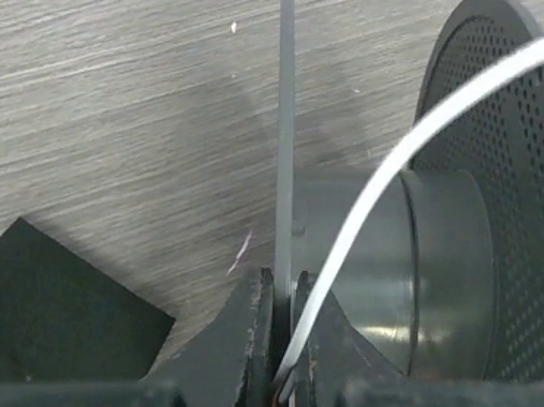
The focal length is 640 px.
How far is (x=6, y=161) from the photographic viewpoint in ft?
1.01

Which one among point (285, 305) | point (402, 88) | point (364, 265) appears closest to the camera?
point (285, 305)

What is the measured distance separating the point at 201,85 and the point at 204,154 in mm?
38

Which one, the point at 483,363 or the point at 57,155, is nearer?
the point at 483,363

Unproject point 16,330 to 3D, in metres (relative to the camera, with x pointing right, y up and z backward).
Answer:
(-0.114, -0.057, -0.286)

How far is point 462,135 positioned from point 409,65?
0.596 ft

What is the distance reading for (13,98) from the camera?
1.033 ft

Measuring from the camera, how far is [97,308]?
29.4cm

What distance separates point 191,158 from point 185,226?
0.116 feet

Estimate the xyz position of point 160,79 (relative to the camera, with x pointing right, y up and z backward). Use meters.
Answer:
(-0.058, 0.064, -0.333)

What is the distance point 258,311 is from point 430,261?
81 mm

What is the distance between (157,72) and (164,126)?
0.097 feet

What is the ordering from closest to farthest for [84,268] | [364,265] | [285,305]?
[285,305], [364,265], [84,268]

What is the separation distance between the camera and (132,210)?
31.7 cm

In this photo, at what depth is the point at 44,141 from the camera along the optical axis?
31.4cm

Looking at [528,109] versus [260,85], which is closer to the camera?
[528,109]

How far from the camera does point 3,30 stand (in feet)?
1.05

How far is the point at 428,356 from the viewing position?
6.96 inches

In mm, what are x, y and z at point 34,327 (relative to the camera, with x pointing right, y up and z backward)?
(-107, -56, -287)

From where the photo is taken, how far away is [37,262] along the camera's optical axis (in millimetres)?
295

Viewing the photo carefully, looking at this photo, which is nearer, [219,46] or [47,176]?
[47,176]

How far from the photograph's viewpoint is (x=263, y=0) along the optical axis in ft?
1.16
